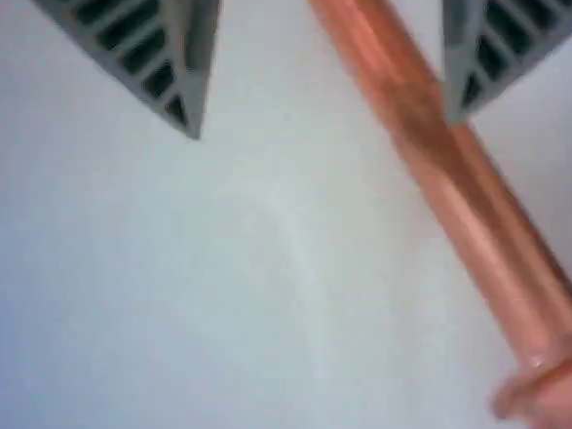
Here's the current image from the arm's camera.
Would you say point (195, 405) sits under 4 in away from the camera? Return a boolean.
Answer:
false
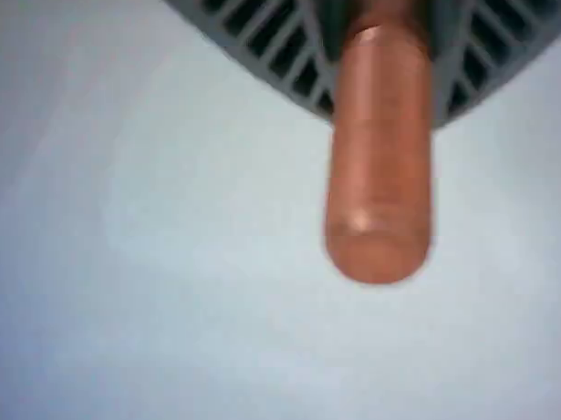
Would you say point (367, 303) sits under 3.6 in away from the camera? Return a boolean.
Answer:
false
